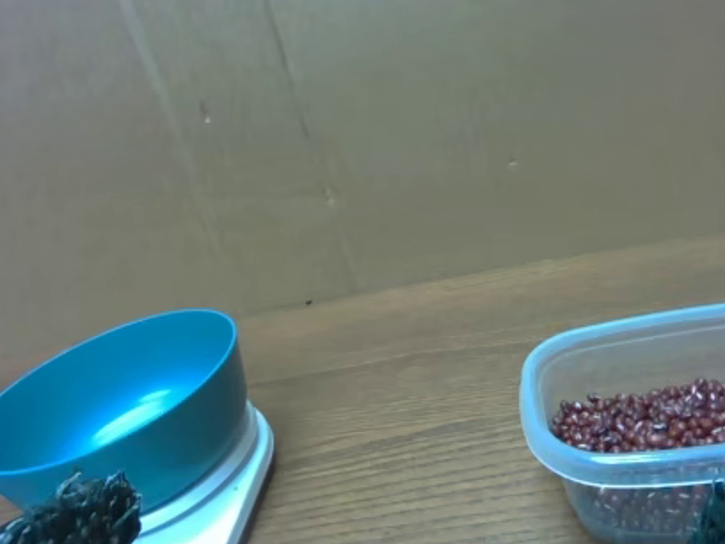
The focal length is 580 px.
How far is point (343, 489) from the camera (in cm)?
37.4
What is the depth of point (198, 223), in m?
0.63
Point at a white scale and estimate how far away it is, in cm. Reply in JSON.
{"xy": [191, 534], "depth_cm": 33.6}
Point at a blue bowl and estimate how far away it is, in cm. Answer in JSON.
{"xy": [128, 406], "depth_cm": 43.2}
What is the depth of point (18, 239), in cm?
65.7
